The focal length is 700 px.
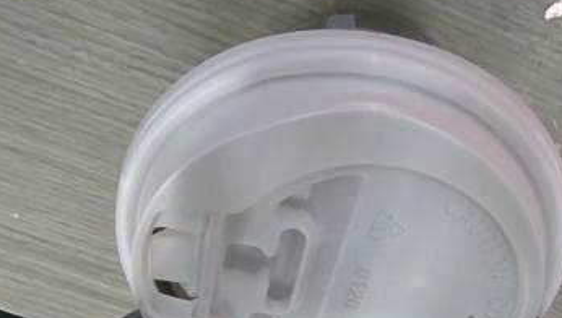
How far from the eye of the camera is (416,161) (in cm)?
11.7

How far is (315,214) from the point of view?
123 millimetres

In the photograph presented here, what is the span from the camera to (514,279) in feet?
0.41

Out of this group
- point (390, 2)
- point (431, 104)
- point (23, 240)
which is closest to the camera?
point (431, 104)

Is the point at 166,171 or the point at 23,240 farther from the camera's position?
the point at 23,240

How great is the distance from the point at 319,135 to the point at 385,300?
3.5cm

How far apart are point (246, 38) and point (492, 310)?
136 millimetres

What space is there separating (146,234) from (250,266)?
0.063 ft

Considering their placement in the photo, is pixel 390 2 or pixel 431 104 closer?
pixel 431 104

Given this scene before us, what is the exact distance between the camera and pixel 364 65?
0.391 feet

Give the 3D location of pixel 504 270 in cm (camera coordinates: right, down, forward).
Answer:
(4.1, 2.0, 12.3)

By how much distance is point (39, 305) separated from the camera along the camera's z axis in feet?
0.95

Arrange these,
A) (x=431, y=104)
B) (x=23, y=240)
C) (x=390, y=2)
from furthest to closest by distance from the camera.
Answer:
(x=23, y=240)
(x=390, y=2)
(x=431, y=104)

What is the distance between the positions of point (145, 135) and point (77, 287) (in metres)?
0.17

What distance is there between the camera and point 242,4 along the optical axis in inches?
9.05

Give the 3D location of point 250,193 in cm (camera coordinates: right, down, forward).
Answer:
(-0.5, 0.6, 12.2)

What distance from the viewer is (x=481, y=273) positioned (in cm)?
12.4

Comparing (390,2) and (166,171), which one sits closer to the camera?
(166,171)

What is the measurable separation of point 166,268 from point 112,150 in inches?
5.26

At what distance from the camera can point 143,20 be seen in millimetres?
236

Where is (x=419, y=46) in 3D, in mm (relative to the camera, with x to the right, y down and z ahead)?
(24, -19, 122)

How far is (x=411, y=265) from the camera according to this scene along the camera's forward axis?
0.410ft
